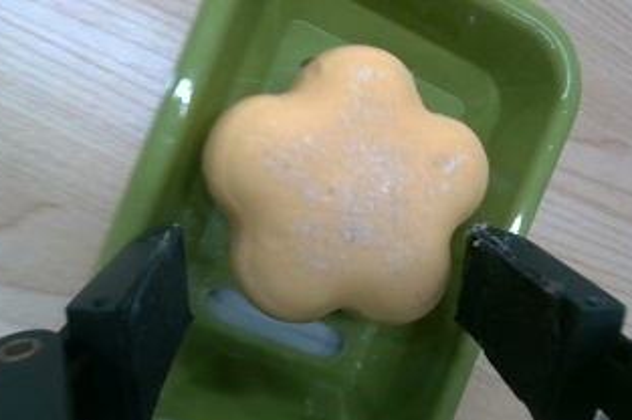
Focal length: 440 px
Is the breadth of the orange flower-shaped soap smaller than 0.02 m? No.
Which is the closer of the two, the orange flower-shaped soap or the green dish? orange flower-shaped soap
